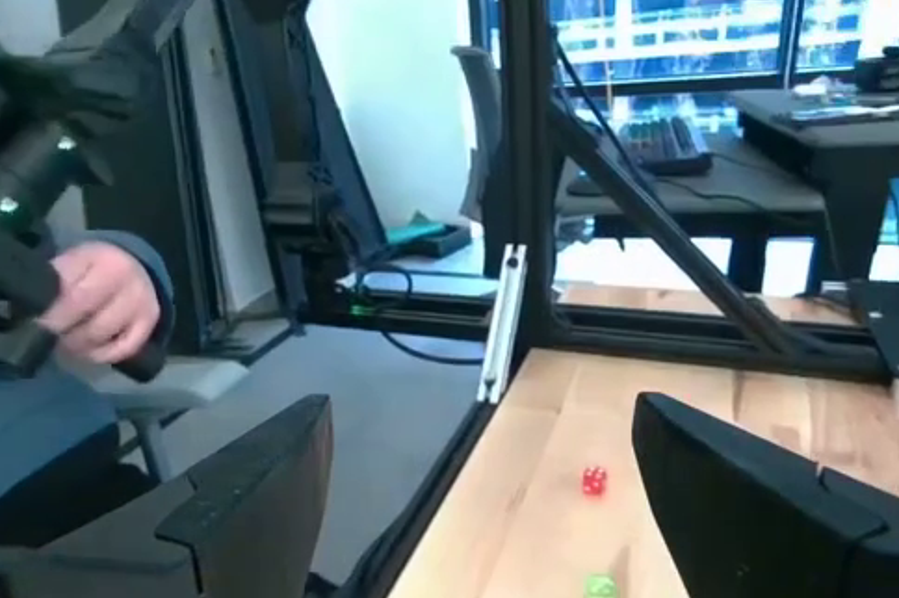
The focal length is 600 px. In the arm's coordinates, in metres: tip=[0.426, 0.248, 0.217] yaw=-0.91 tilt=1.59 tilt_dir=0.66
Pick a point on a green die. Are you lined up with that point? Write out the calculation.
Green die: pixel (599, 587)
Where the gripper would land if lowered vertically: below the picture
Gap right in the picture: about 0.057 m
Gap up in the picture: about 0.157 m
Picture right, in the arm's axes = (cos(yaw), sin(yaw)) = (cos(-0.91), sin(-0.91)) = (0.614, -0.790)
Picture up, in the arm's axes = (-sin(yaw), cos(yaw)) = (0.790, 0.614)
Move = gap right * picture right + gap up * picture up = 0.057 * (0.614, -0.790) + 0.157 * (0.790, 0.614) = (0.159, 0.051) m
Target = tip + move = (0.426, 0.248) + (0.159, 0.051) = (0.585, 0.299) m
Length of the move = sqrt(0.159^2 + 0.051^2) = 0.167 m
Lined up (within 0.02 m)? 0.167 >= 0.02, so no
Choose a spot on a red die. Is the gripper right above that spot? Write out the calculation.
Red die: pixel (595, 478)
Where the gripper would land if lowered vertically: below the picture
Gap right in the picture: about 0.077 m
Gap up in the picture: about 0.246 m
Picture right, in the arm's axes = (cos(yaw), sin(yaw)) = (cos(-0.91), sin(-0.91)) = (0.614, -0.790)
Picture up, in the arm's axes = (-sin(yaw), cos(yaw)) = (0.790, 0.614)
Move = gap right * picture right + gap up * picture up = 0.077 * (0.614, -0.790) + 0.246 * (0.790, 0.614) = (0.242, 0.090) m
Target = tip + move = (0.426, 0.248) + (0.242, 0.090) = (0.668, 0.338) m
Length of the move = sqrt(0.242^2 + 0.090^2) = 0.258 m
Lined up (within 0.02 m)? 0.258 >= 0.02, so no
